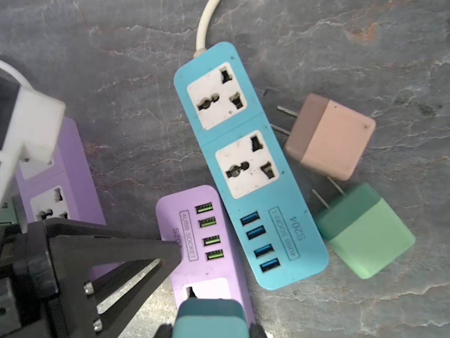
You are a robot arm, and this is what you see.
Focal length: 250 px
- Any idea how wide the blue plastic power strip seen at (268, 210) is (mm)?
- 48 millimeters
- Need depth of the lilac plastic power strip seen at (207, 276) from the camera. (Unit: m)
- 0.177 meters
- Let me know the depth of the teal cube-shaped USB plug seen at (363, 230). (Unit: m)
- 0.158 meters
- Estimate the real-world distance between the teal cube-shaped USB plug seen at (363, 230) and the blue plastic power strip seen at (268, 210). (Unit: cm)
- 5.9 centimeters
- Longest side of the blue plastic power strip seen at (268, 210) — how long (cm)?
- 15.7 centimeters
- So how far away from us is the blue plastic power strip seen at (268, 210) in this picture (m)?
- 0.168 meters
